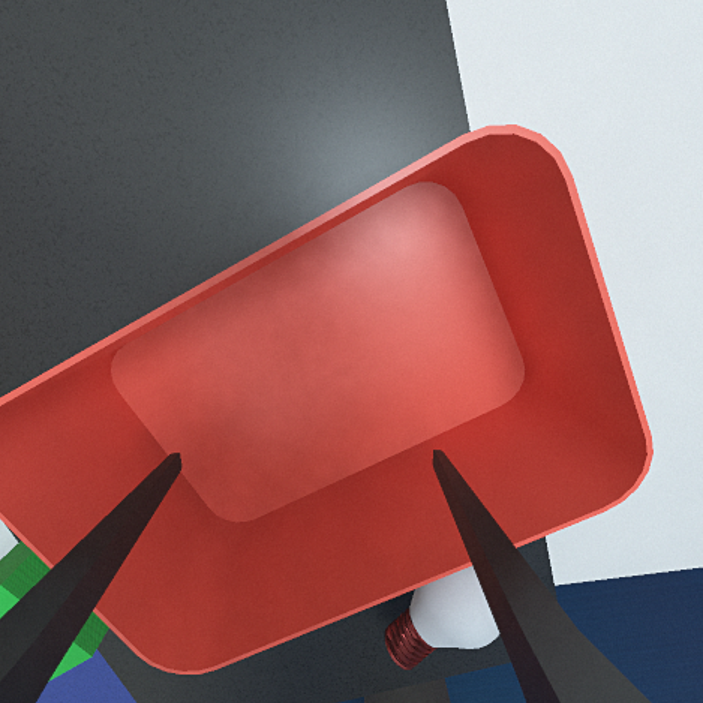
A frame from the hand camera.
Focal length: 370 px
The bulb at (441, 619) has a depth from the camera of 202 millimeters.
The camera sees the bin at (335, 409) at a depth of 209 millimeters.
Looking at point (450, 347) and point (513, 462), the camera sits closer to point (513, 462).
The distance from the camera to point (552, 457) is 163 millimeters.
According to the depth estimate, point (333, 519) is 194 millimeters from the camera.
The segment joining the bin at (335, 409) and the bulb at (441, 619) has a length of 129 millimeters.
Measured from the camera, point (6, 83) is 160 millimeters away.
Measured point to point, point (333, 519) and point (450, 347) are 112 millimeters apart.
